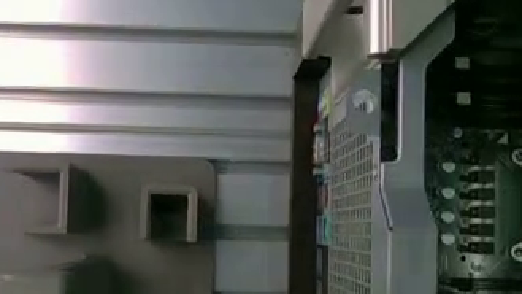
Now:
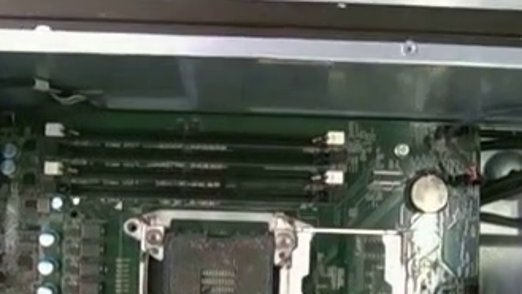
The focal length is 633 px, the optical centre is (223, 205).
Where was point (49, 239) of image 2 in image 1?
[452, 166]
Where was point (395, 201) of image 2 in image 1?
out of view
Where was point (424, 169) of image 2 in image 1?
out of view
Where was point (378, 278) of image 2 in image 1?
out of view
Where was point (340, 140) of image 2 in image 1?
out of view
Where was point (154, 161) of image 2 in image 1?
out of view
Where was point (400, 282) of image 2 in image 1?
out of view
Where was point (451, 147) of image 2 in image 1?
out of view
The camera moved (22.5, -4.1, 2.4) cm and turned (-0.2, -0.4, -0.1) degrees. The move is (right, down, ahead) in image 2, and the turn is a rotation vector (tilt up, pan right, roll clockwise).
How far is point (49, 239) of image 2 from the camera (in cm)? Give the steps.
In image 1: (452, 166)
Lens distortion: small
Without the rotation = (452, 166) rotated by (0.2, 0.4, 0.1) degrees = (457, 164)
Shift in x = 457 - 49 = 408 px
Pixels from centre = 457 - 223 = 234 px
Depth = (focal length * move right - pixels from centre * move ahead) / shift = (633 * 22.5 - 234 * 2.4) / 408 = (14242.5 - 561.6) / 408 = 13680.9 / 408 = 33.5 cm
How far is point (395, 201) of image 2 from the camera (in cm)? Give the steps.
In image 1: out of view, so can't triangulate
Depth by eye ~ 34.5 cm
